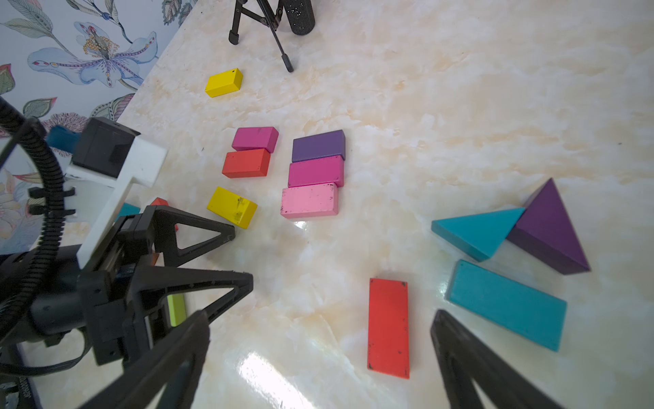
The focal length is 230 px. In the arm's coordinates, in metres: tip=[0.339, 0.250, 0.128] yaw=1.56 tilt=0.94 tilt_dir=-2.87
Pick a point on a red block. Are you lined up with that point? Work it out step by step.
Red block: at (389, 293)
Going straight down, the gripper lands at: (368, 318)
Offset right in the image ≈ 0.020 m
Offset up in the image ≈ 0.018 m
Image right, in the arm's axes = (cos(yaw), sin(yaw)) = (cos(1.56), sin(1.56)) = (0.011, 1.000)
Image up, in the arm's axes = (-sin(yaw), cos(yaw)) = (-1.000, 0.011)
Move = offset right × image right + offset up × image up = 0.020 × (0.011, 1.000) + 0.018 × (-1.000, 0.011) = (-0.018, 0.020) m
New position = tip + move = (0.339, 0.250) + (-0.018, 0.020) = (0.321, 0.270) m
Length of the move = √((-0.018)² + 0.020²) = 0.027 m
Lined up (within 0.02 m)? 0.027 ≥ 0.02, so no
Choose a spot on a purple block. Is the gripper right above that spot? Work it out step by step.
Purple block: at (543, 233)
Going straight down, the gripper lands at: (368, 318)
Offset right in the image ≈ 0.122 m
Offset up in the image ≈ 0.049 m
Image right, in the arm's axes = (cos(yaw), sin(yaw)) = (cos(1.56), sin(1.56)) = (0.011, 1.000)
Image up, in the arm's axes = (-sin(yaw), cos(yaw)) = (-1.000, 0.011)
Move = offset right × image right + offset up × image up = 0.122 × (0.011, 1.000) + 0.049 × (-1.000, 0.011) = (-0.048, 0.123) m
New position = tip + move = (0.339, 0.250) + (-0.048, 0.123) = (0.291, 0.373) m
Length of the move = √((-0.048)² + 0.123²) = 0.132 m
Lined up (within 0.02 m)? 0.132 ≥ 0.02, so no
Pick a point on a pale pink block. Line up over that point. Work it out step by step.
Pale pink block: at (312, 200)
Going straight down, the gripper lands at: (368, 318)
Offset right in the image ≈ -0.047 m
Offset up in the image ≈ 0.100 m
Image right, in the arm's axes = (cos(yaw), sin(yaw)) = (cos(1.56), sin(1.56)) = (0.011, 1.000)
Image up, in the arm's axes = (-sin(yaw), cos(yaw)) = (-1.000, 0.011)
Move = offset right × image right + offset up × image up = -0.047 × (0.011, 1.000) + 0.100 × (-1.000, 0.011) = (-0.101, -0.046) m
New position = tip + move = (0.339, 0.250) + (-0.101, -0.046) = (0.238, 0.204) m
Length of the move = √((-0.101)² + (-0.046)²) = 0.111 m
Lined up already (within 0.02 m)? 0.111 ≥ 0.02, so no
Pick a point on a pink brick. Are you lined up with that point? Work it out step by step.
Pink brick: at (253, 138)
Going straight down, the gripper lands at: (368, 318)
Offset right in the image ≈ -0.132 m
Offset up in the image ≈ 0.195 m
Image right, in the arm's axes = (cos(yaw), sin(yaw)) = (cos(1.56), sin(1.56)) = (0.011, 1.000)
Image up, in the arm's axes = (-sin(yaw), cos(yaw)) = (-1.000, 0.011)
Move = offset right × image right + offset up × image up = -0.132 × (0.011, 1.000) + 0.195 × (-1.000, 0.011) = (-0.196, -0.130) m
New position = tip + move = (0.339, 0.250) + (-0.196, -0.130) = (0.143, 0.120) m
Length of the move = √((-0.196)² + (-0.130)²) = 0.235 m
Lined up (within 0.02 m)? 0.235 ≥ 0.02, so no
